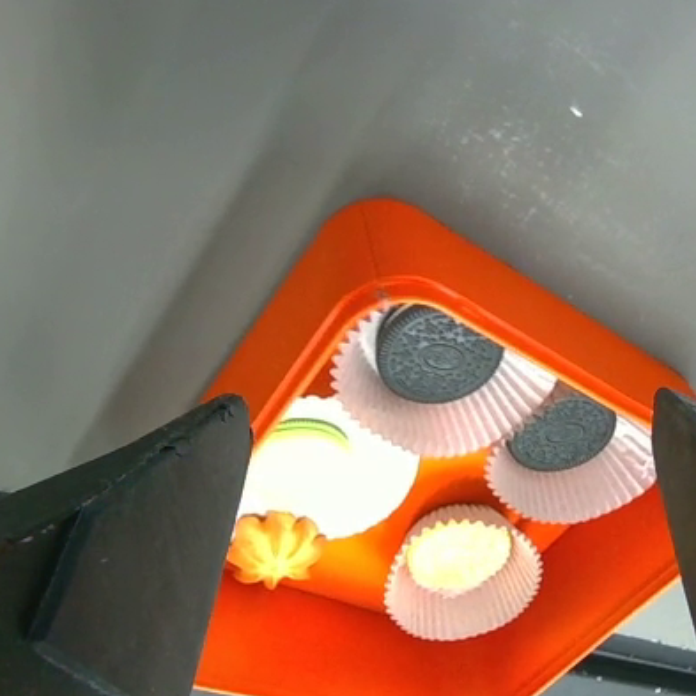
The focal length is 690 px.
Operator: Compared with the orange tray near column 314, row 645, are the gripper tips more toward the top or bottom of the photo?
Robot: The gripper tips are closer to the top edge than the orange tray near column 314, row 645.
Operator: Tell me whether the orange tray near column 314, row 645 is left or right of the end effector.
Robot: My answer: left.
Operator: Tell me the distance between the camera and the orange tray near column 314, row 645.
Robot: Somewhere near 0.300 m.
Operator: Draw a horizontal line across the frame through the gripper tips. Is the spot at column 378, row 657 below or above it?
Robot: The spot at column 378, row 657 appears below the gripper tips in the frame.
